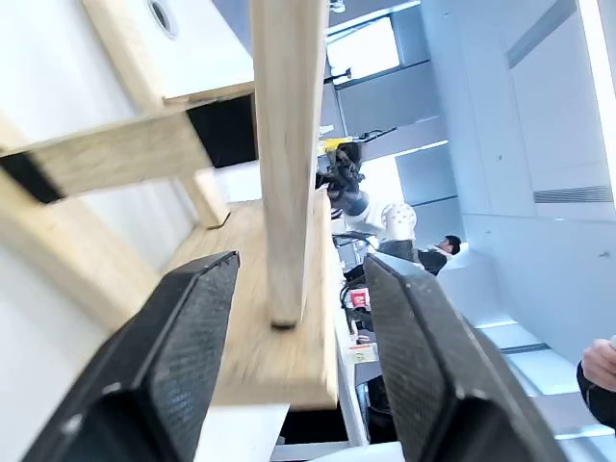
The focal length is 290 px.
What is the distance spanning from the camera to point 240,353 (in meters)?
0.13

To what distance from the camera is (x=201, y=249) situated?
0.25 meters

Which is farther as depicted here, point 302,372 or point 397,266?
point 302,372

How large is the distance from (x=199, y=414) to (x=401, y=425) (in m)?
0.05

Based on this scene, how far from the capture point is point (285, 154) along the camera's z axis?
0.288 feet

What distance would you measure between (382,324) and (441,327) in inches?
0.96

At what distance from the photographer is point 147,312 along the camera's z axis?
62 mm

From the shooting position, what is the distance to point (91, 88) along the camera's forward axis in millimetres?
218

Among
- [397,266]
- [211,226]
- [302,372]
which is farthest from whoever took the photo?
[211,226]

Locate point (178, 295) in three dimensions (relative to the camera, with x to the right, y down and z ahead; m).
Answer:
(-0.029, 0.011, 0.066)

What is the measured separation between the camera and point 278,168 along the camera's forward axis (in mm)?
91

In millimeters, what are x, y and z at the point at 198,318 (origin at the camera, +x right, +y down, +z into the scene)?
(-26, 17, 71)

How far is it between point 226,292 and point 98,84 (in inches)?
9.31

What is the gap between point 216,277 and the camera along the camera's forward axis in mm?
82

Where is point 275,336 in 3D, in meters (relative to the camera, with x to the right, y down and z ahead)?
(-0.015, 0.043, 0.139)

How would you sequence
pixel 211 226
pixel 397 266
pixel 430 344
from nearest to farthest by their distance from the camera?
pixel 430 344 → pixel 397 266 → pixel 211 226

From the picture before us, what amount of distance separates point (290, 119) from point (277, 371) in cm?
9.9

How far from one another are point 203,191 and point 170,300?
0.746ft

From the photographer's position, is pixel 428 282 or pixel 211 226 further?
pixel 211 226

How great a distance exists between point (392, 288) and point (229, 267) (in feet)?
0.16

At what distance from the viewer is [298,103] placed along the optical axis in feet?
0.26

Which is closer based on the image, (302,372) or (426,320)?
(426,320)

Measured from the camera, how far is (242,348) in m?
0.14
